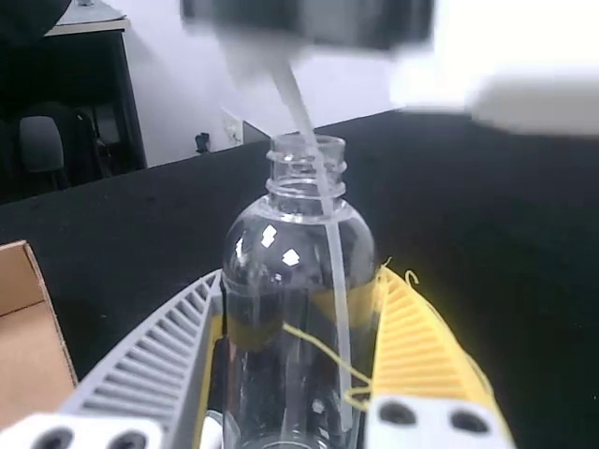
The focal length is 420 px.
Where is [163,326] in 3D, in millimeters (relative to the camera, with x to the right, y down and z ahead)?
(-30, 26, 102)

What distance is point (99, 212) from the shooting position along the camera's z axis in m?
0.489

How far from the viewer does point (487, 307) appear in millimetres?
341

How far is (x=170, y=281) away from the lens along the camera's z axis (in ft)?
1.232

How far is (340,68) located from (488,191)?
2.075 feet

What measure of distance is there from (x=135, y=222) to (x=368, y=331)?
404 millimetres

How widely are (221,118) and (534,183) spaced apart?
1.333 metres

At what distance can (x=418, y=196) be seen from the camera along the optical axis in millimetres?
514

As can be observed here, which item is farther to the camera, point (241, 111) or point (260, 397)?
point (241, 111)

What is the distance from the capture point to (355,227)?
109 mm

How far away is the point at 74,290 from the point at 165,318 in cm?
30.6

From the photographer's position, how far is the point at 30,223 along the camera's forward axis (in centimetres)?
46.9

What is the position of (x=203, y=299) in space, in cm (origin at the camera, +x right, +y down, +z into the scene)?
(-2.3, 2.2, 11.4)

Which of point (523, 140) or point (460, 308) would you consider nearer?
point (460, 308)

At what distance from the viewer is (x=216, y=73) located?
1606mm

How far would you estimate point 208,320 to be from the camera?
105mm

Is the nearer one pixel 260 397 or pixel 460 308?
pixel 260 397

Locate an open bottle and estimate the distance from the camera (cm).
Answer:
[291, 271], 10.3 cm
